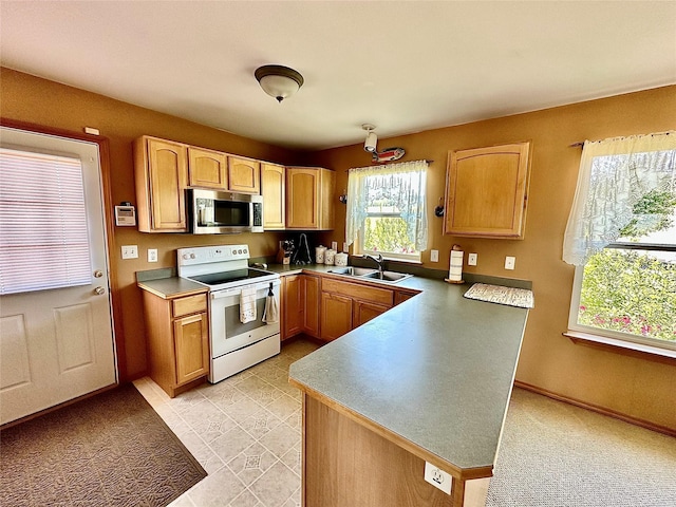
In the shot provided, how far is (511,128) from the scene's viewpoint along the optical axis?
234cm

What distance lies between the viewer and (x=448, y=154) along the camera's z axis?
2471mm

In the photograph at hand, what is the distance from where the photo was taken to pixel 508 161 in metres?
2.12

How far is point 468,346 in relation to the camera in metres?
1.32

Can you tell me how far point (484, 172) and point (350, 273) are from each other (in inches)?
68.8

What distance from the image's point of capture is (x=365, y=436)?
921mm

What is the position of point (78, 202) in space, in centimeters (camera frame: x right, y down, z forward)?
(-199, -39, 209)

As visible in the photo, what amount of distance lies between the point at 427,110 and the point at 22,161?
9.83 feet

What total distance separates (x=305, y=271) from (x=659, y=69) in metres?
3.07

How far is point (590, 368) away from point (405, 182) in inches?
88.6

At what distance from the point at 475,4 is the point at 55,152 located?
2.78 meters

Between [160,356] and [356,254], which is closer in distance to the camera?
[160,356]

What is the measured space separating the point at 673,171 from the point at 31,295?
442 cm

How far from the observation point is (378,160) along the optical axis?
3.09 meters

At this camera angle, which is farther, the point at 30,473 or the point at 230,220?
the point at 230,220

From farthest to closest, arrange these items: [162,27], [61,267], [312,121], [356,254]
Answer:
[356,254] > [312,121] > [61,267] > [162,27]

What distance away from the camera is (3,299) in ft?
6.04

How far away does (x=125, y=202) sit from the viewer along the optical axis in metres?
2.30

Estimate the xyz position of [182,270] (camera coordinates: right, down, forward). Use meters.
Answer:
(-1.52, 0.17, 2.66)

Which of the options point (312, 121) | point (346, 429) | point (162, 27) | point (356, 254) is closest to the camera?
point (346, 429)

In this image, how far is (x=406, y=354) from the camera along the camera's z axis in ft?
4.02

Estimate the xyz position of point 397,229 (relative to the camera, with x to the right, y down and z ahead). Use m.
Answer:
(0.69, -0.27, 3.15)

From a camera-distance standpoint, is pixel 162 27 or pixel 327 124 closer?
pixel 162 27
